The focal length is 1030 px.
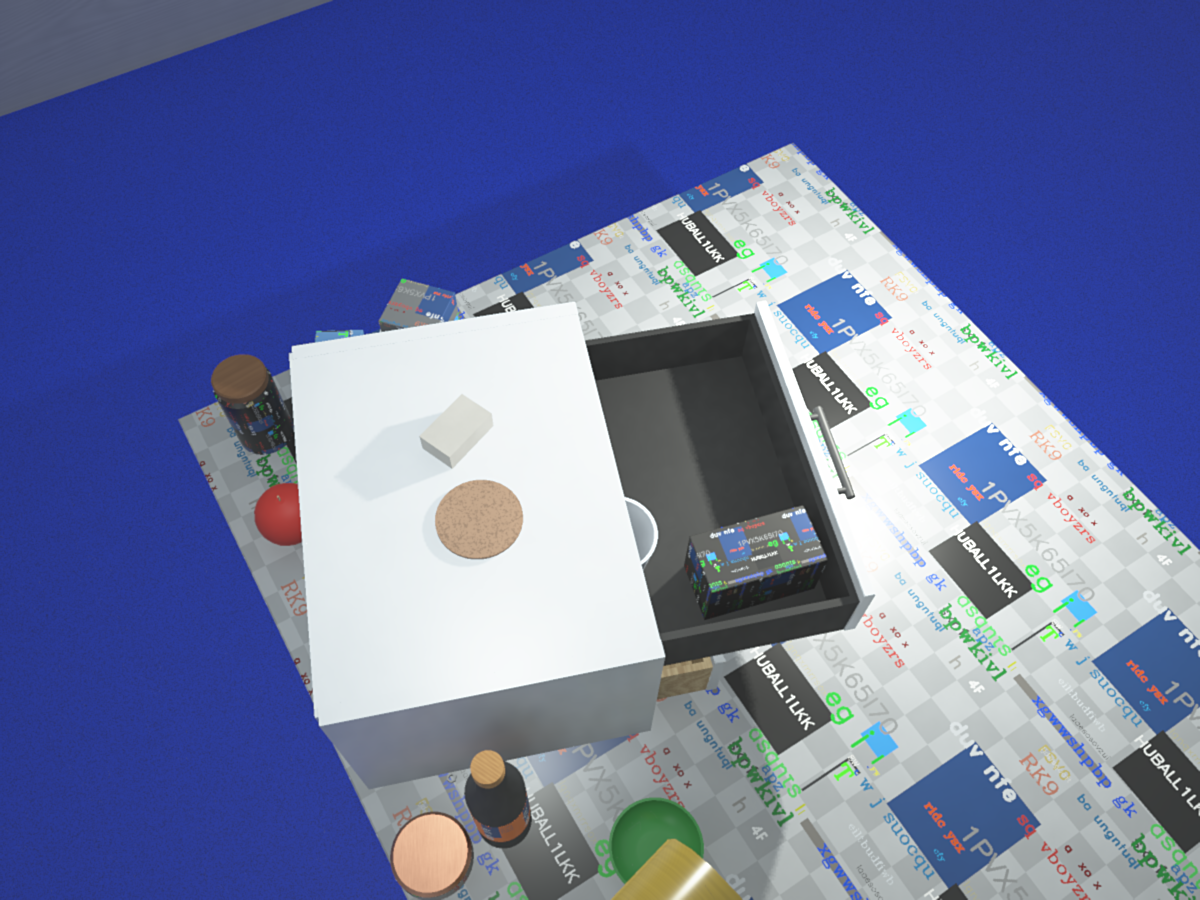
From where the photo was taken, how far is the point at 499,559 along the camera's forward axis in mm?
1015

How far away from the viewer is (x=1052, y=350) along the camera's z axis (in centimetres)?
254.6

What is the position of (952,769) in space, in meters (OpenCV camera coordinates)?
(0.397, 0.360, 1.159)

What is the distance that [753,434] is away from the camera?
1.224 m

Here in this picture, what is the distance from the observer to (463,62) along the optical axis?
306.9cm

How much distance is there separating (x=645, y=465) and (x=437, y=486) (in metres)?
0.264

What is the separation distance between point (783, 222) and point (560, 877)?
99.5cm

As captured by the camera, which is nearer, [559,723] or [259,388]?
[559,723]

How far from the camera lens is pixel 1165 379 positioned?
2505mm

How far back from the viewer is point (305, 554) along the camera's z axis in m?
1.015

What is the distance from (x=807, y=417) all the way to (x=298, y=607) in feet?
2.122

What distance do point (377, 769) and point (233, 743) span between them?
1.092 meters

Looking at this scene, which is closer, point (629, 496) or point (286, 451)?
point (629, 496)

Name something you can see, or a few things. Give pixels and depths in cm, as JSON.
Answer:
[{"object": "jar", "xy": [252, 404], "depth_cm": 125.9}, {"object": "block", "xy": [456, 431], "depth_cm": 106.1}]

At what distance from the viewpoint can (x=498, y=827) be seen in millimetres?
1011

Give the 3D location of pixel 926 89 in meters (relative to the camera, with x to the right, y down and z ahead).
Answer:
(0.962, -1.062, 3.032)

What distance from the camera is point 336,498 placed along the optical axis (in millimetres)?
1047

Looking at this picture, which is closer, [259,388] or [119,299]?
[259,388]
